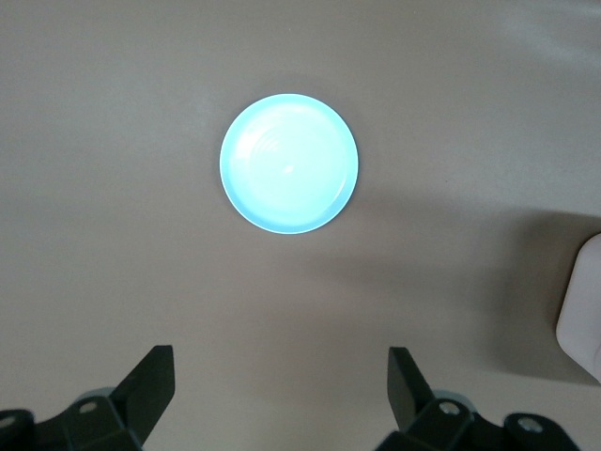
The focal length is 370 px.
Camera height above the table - 51.3 centimeters
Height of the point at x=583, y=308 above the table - 5.4 centimeters
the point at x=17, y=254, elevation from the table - 0.0 centimeters
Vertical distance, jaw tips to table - 36.3 centimeters
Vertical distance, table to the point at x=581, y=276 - 3.2 centimeters
